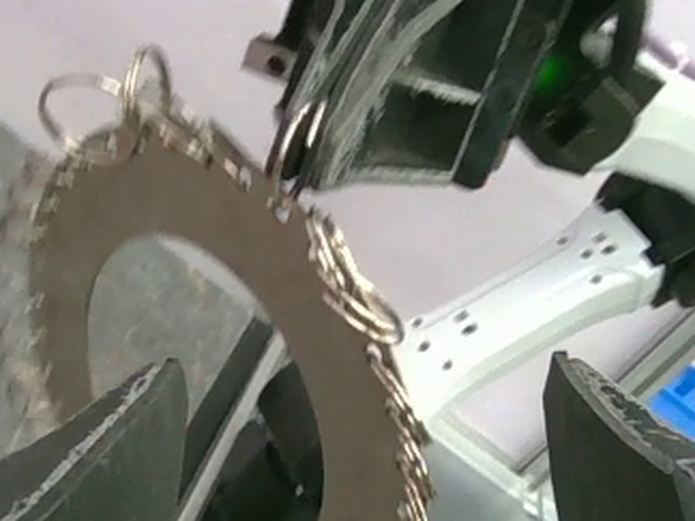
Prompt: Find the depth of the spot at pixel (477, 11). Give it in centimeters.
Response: ~24.1 cm

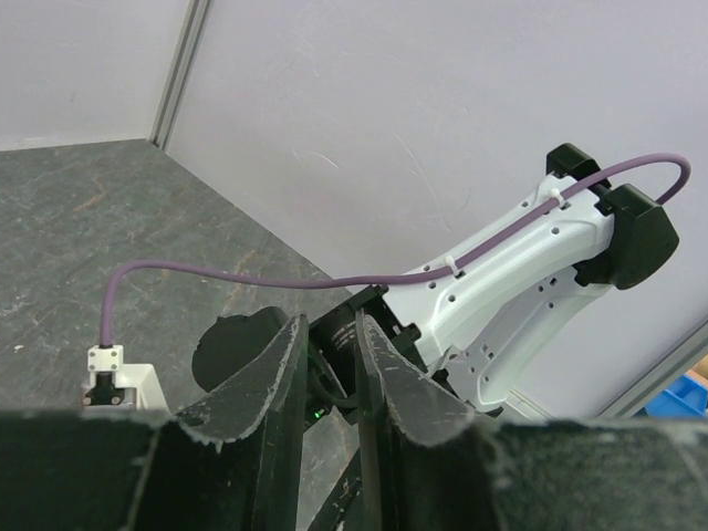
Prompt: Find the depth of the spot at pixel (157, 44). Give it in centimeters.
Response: ~87.5 cm

